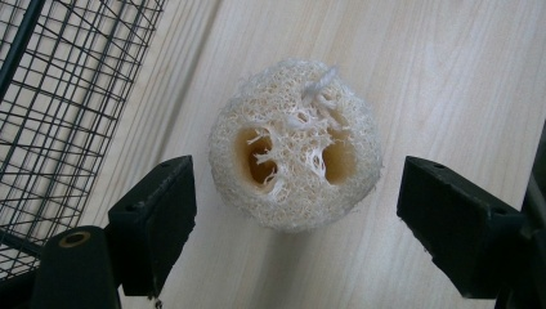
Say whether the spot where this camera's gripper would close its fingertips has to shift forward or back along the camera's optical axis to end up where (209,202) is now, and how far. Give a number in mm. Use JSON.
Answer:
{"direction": "forward", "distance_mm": 64}

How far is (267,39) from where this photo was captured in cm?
18.3

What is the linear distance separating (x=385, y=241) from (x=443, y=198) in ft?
0.331

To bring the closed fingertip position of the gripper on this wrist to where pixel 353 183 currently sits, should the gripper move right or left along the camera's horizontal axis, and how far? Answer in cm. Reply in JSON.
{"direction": "right", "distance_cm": 1.9}

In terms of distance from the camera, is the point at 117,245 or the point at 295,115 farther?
the point at 295,115

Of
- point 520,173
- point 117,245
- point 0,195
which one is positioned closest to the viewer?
point 117,245

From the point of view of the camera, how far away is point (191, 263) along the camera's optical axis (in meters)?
0.175

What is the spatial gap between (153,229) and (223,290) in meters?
0.123

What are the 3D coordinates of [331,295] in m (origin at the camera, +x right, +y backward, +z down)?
(0.035, -0.167, 0.085)

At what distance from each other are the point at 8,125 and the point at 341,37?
0.233 metres

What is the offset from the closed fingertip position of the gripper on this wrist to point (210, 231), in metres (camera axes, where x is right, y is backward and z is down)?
(-0.049, -0.062, 0.041)

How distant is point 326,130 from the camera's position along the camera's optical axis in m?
0.098

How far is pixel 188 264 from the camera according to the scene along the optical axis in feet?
0.573

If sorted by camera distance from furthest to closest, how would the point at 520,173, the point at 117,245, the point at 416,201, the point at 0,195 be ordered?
the point at 0,195, the point at 520,173, the point at 416,201, the point at 117,245

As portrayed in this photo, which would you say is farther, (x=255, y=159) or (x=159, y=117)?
(x=159, y=117)

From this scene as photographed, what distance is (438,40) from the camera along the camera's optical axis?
6.92 inches

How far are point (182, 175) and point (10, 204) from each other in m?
0.178

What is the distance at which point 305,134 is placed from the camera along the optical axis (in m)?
0.099

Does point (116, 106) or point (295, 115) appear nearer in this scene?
point (295, 115)

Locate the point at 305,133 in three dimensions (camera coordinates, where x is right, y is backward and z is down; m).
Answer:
(0.012, -0.099, -0.008)

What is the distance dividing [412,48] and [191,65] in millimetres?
144

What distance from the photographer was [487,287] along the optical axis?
0.221ft

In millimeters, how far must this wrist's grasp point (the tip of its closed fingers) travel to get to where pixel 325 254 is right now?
80

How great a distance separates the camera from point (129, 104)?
7.33 inches

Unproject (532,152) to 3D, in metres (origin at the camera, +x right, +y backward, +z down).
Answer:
(0.155, -0.166, -0.001)

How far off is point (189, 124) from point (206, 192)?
4.6cm

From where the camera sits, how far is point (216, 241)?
0.573ft
